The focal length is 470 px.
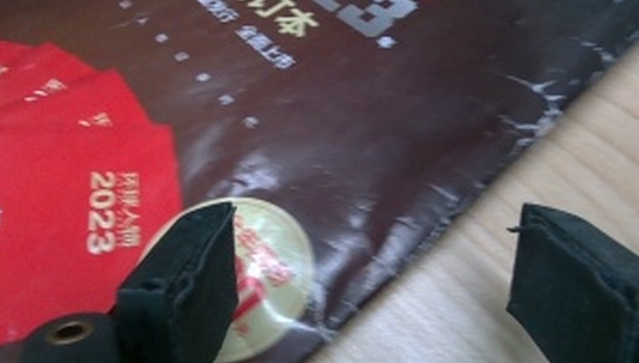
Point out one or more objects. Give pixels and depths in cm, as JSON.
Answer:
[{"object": "magazine", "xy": [201, 83], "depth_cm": 15.0}]

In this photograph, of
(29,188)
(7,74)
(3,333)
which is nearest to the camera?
(3,333)

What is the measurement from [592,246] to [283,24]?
121 mm

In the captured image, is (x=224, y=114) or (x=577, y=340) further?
(x=224, y=114)

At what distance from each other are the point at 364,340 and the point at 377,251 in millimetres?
21

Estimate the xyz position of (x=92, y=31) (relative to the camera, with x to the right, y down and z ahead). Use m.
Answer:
(-0.079, -0.052, 0.168)

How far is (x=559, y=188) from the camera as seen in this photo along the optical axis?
12.6cm

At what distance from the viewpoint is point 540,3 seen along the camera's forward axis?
0.154 meters

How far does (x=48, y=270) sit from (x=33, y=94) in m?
0.066

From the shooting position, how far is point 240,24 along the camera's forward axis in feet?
0.535

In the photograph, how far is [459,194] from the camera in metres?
0.120

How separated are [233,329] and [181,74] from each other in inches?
3.37

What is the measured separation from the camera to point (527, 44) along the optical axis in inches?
5.69

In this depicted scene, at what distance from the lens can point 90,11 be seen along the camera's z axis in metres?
0.174

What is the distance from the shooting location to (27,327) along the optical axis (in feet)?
0.361

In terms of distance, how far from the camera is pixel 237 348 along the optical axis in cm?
10.3

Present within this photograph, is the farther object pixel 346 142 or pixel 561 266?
pixel 346 142

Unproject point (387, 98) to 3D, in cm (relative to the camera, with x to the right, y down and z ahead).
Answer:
(2.0, -2.4, 14.0)
